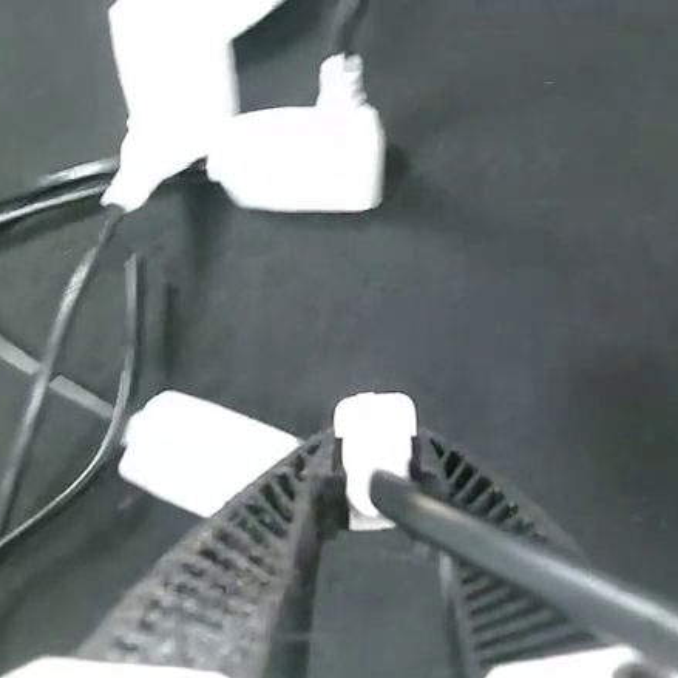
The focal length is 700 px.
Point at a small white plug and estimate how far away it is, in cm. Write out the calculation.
Pixel: (376, 420)
Endpoints: (342, 461), (411, 461)
Span in pixels = 411 - 342 = 69 px
Real span ≈ 1.3 cm
Distance from the camera = focal length * real span / span in pixels = 700 * 1.3 / 69 = 13.2 cm
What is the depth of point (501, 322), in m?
0.226
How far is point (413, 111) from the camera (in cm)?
25.2
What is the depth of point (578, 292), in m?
0.227
